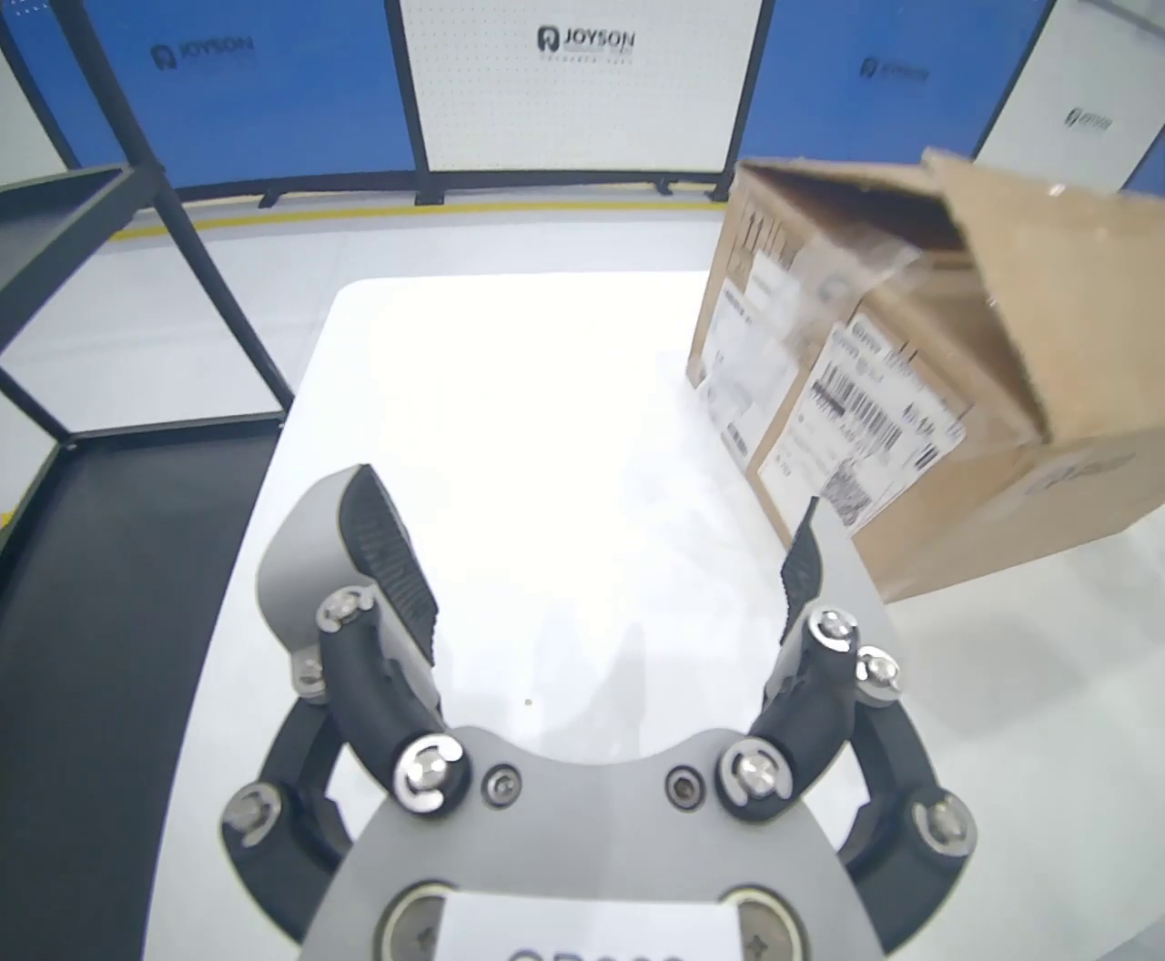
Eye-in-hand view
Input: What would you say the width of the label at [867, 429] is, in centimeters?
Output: 7.0 centimeters
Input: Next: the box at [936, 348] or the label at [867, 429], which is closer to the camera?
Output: the box
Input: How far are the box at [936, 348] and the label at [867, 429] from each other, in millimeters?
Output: 46 millimeters
